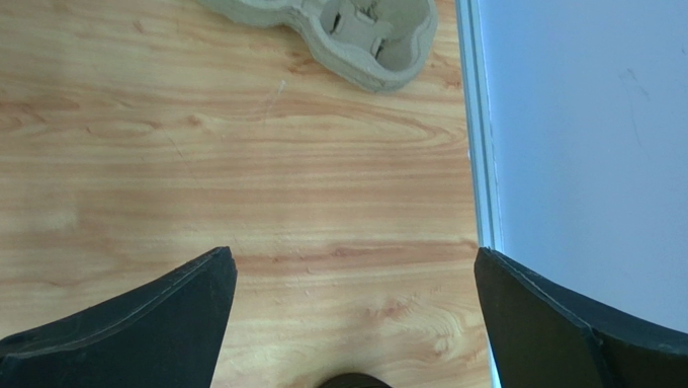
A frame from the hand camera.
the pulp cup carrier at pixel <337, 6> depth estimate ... 36.8 cm
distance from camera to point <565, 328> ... 8.3 cm
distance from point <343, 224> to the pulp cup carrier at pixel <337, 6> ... 18.4 cm
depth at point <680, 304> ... 31.4 cm
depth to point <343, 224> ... 38.3 cm
